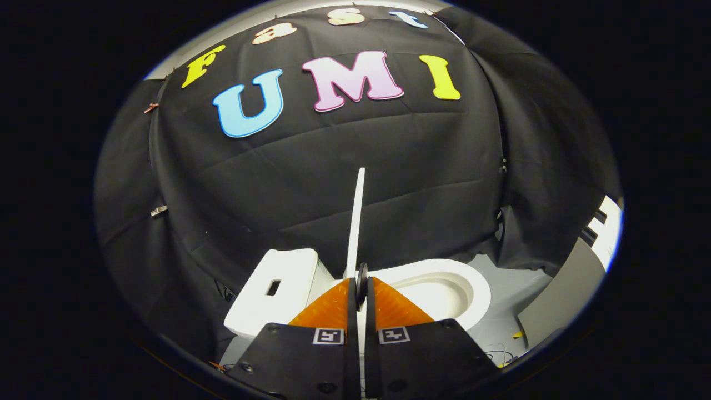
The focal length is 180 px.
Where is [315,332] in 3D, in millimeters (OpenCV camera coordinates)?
(-21, 66, 62)

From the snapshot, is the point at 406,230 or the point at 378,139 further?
the point at 406,230

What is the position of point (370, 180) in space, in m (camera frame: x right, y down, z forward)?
(0.042, -0.122, 0.723)

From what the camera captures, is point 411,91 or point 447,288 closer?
point 447,288

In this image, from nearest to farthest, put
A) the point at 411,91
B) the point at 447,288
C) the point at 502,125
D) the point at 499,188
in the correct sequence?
the point at 447,288 < the point at 411,91 < the point at 502,125 < the point at 499,188

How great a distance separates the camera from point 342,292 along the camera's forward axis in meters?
0.12

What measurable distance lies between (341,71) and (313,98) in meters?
0.18

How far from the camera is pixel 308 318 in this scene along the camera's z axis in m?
0.08

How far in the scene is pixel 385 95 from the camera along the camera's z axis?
60.1 centimetres

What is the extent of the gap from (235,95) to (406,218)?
1010 millimetres

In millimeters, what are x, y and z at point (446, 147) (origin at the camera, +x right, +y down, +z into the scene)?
(393, -312, 721)

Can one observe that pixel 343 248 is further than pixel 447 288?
Yes

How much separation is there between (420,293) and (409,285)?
6.0cm

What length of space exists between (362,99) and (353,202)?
48.9 cm

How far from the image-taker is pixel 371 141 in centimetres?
67.0

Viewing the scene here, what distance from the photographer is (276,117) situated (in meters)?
0.57

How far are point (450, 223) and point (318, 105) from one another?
0.88 meters

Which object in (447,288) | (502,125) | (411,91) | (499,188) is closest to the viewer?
(447,288)

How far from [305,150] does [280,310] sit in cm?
60.5

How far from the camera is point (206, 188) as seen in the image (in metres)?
0.60

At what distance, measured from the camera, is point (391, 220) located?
0.80 m

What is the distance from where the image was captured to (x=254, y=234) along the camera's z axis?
715 millimetres

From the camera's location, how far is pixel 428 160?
731 mm
